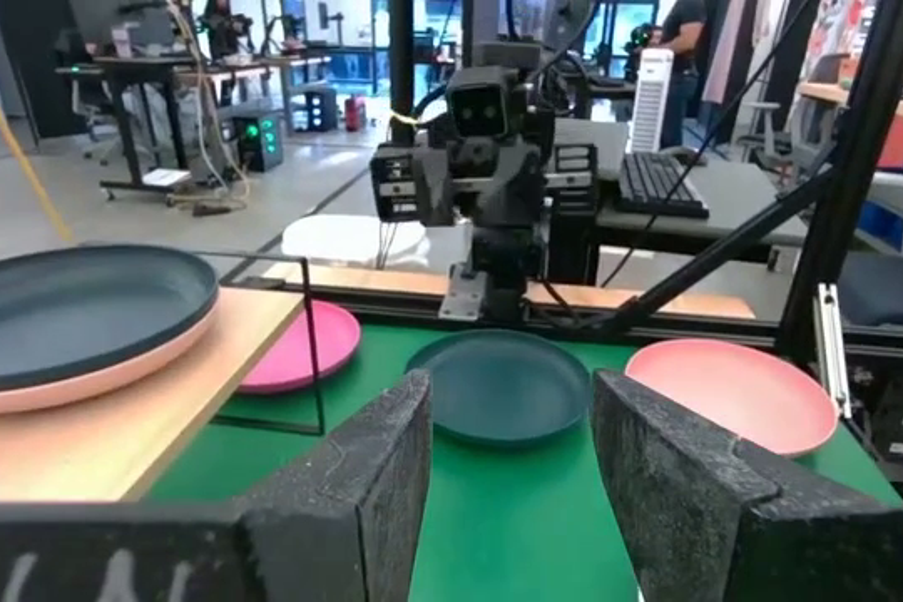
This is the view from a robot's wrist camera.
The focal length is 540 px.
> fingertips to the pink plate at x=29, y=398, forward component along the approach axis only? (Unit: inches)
6.2 inches
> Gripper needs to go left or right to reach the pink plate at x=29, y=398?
Left
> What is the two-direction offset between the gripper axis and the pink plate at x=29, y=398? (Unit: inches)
9.6 inches left; 3.5 inches down
